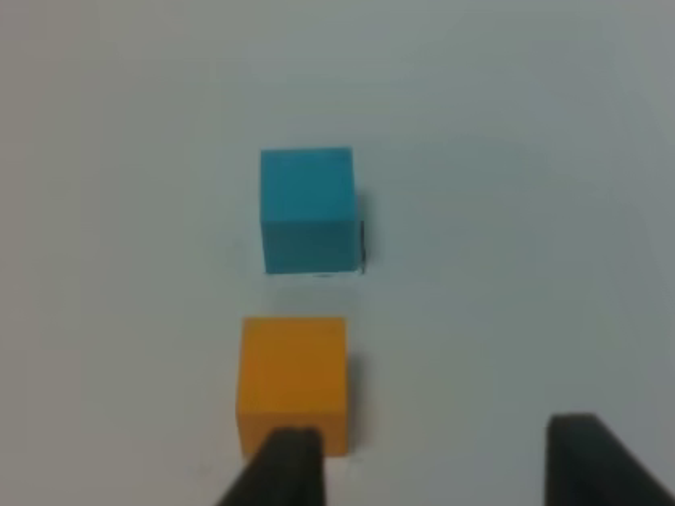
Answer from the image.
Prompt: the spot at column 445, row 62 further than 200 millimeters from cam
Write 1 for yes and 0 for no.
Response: 1

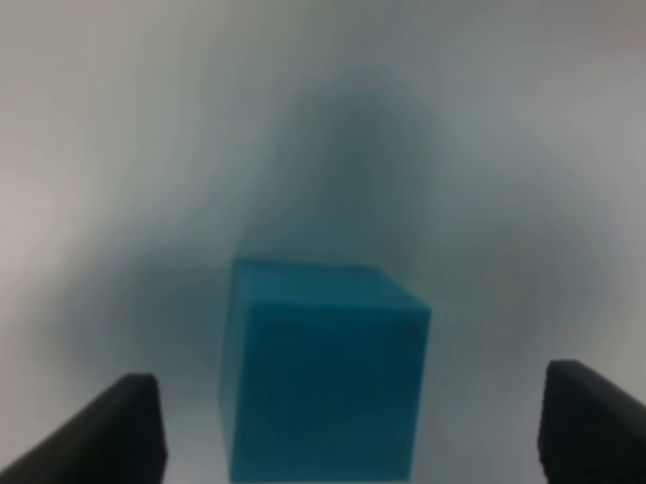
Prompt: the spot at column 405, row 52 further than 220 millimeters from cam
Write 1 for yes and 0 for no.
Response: 0

